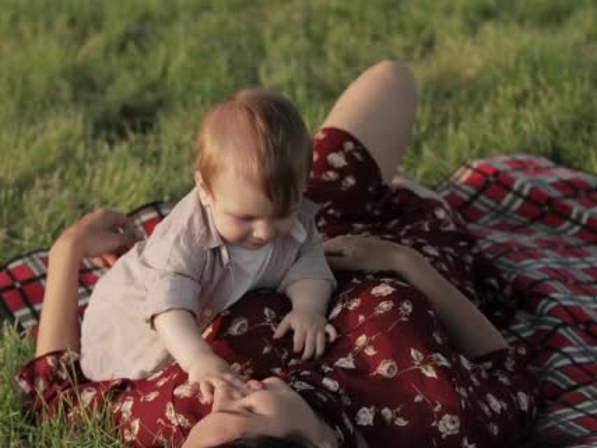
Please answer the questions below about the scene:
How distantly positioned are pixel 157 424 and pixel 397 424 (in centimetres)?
49

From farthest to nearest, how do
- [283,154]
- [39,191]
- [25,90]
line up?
1. [25,90]
2. [39,191]
3. [283,154]

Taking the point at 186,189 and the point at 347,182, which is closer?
the point at 347,182

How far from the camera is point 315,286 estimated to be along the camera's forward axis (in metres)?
2.57

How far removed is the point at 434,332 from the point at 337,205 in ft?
2.56

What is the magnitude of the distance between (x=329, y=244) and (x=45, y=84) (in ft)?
7.92

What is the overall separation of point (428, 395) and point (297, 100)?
8.02ft

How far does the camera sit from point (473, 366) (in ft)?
8.44

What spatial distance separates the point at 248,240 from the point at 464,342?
0.61 metres

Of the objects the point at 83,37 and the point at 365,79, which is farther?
the point at 83,37

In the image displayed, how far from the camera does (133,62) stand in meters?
5.17

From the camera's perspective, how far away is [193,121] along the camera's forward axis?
455 centimetres

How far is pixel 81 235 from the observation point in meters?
3.05

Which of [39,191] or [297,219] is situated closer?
[297,219]

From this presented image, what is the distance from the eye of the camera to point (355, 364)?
2.43m

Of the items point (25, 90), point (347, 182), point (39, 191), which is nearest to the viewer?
point (347, 182)

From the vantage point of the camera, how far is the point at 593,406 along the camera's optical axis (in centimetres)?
289

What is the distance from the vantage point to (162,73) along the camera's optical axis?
506cm

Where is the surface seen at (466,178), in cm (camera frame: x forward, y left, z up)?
(403, -57, 15)

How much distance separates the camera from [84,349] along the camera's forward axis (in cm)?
280

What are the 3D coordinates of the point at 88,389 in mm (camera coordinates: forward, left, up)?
(2678, 479, -379)

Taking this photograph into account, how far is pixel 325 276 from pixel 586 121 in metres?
2.08

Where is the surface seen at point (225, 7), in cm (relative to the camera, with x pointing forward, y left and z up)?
(582, 36, 107)
